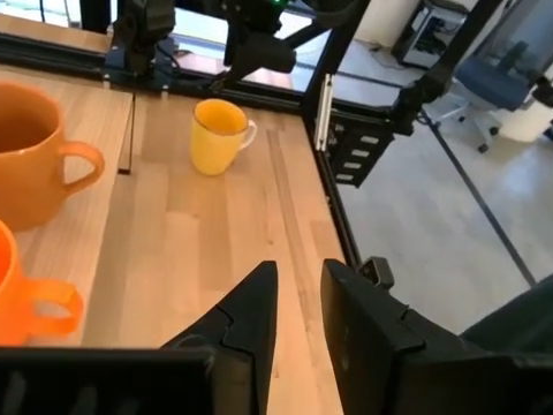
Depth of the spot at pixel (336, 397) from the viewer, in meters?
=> 0.46m.
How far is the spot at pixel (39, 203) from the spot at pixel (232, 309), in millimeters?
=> 302mm.
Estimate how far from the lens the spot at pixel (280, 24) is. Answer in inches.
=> 21in.
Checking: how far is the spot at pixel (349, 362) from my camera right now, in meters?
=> 0.08m.
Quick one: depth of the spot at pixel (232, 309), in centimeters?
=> 7cm.
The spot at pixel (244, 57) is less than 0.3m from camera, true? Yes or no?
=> No.
